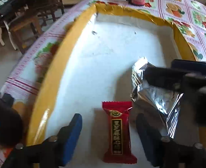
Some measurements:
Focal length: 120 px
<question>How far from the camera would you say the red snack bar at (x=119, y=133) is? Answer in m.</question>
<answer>The camera is 0.109 m from the red snack bar at (x=119, y=133).</answer>
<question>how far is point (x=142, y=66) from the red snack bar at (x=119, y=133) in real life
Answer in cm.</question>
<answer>roughly 9.9 cm</answer>
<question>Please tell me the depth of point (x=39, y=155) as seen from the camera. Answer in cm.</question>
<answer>It's roughly 6.3 cm from the lens.</answer>
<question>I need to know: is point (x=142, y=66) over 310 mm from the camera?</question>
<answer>No.</answer>
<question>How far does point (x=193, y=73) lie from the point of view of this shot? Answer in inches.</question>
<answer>Maybe 2.7 in.</answer>
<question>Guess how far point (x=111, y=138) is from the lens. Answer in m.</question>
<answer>It's roughly 0.107 m from the lens.</answer>
